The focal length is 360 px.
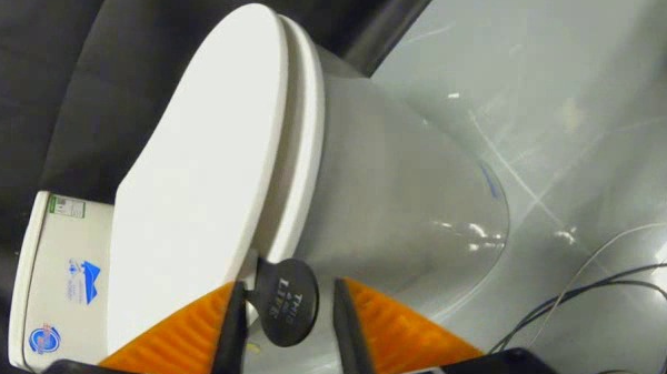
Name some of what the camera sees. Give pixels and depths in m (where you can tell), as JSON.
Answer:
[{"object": "white toilet", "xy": [278, 169]}, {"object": "toilet lid", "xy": [206, 169]}, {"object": "glossy grey floor", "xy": [567, 57], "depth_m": 0.437}]

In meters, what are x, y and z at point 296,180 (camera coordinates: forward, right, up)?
(0.158, -0.016, 0.003)

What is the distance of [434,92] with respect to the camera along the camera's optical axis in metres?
0.628

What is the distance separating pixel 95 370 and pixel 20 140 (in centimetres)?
82.7

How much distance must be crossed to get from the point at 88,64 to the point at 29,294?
0.488 metres

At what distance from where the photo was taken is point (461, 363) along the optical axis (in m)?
0.078

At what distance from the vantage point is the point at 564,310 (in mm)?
362

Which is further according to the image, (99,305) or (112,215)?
(112,215)

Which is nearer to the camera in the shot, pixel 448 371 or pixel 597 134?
pixel 448 371

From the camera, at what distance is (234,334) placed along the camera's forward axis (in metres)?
0.105

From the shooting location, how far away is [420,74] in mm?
659

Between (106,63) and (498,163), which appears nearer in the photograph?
(498,163)

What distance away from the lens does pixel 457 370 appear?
0.076 metres

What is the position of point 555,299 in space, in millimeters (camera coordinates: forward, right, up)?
(376, 280, -171)

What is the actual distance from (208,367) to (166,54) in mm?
671

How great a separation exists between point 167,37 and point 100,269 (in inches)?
18.84

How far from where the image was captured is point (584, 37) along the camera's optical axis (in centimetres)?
41.4

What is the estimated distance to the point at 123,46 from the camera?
21.35 inches
